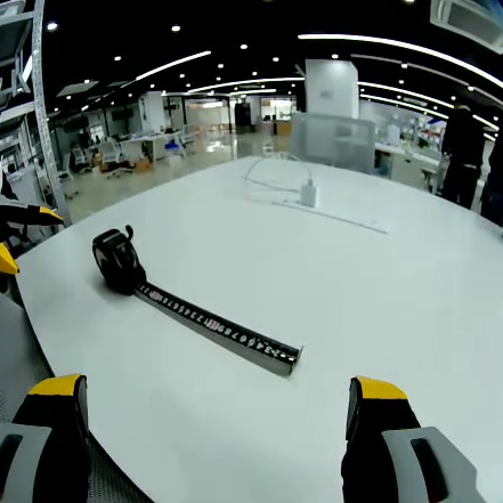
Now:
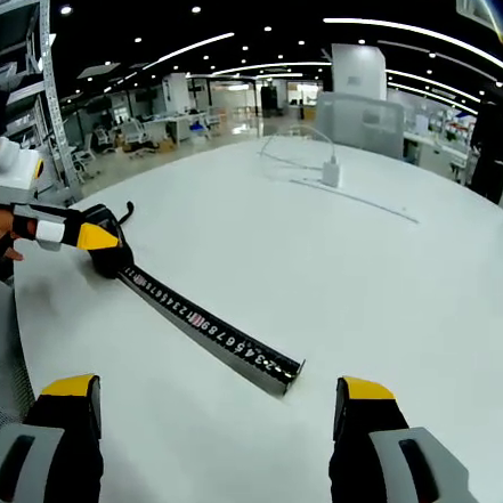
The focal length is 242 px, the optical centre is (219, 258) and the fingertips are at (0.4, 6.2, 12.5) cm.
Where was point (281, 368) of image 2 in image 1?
[285, 354]
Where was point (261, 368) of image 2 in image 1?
[270, 356]
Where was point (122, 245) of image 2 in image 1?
[136, 266]
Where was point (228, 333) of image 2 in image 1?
[241, 333]
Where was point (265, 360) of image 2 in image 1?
[272, 350]
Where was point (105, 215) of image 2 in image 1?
[121, 239]
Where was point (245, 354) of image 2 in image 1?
[256, 346]
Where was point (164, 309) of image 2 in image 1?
[183, 318]
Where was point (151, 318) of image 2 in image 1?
[171, 326]
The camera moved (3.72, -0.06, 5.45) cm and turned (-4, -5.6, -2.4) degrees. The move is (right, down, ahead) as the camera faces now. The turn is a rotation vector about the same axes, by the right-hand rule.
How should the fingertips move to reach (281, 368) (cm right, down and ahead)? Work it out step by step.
Match in image 1: (285, 354)
Lens distortion: large, but it has little effect on this depth
Without the rotation = (285, 354) rotated by (4, 5.6, 2.4) degrees = (305, 341)
Disparity in y = 341 − 368 = -27 px
Pixels from centre = 341 − 258 = 83 px
Depth = (focal length × move down − pixels from centre × move ahead) / disparity = (242 × (-0.06) − 83 × 5.45) / (-27) = (-14.52 − 452.35) / (-27) = -466.87 / (-27) = 17.3 cm
Right of the camera ≈ 4.9 cm
Down from the camera ≈ 8.7 cm
From the fingertips = (right, down, depth) − fingertips = (4.9, 8.7, 17.3) − (0.4, 6.2, 12.5) = (4.5, 2.5, 4.8) cm
If I closed now, would that point be between the fingertips? no
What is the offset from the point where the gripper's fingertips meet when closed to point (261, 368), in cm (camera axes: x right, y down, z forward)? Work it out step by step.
Match in image 1: (270, 356)
Lens distortion: large, but it has little effect on this depth
Without the rotation = (270, 356) rotated by (4, 5.6, 2.4) degrees = (290, 341)
Disparity in x = 290 − 261 = 29 px
Pixels from centre = 290 − 219 = 71 px
Depth = (focal length × move right − pixels from centre × move ahead) / disparity = (242 × 3.72 − 71 × 5.45) / 29 = (900.24 − 386.95) / 29 = 513.29 / 29 = 17.7 cm
Right of the camera ≈ 3.4 cm
Down from the camera ≈ 8.8 cm
From the fingertips = (right, down, depth) − fingertips = (3.4, 8.8, 17.7) − (0.4, 6.2, 12.5) = (3.0, 2.6, 5.2) cm
If I closed now, would that point be between the fingertips? no
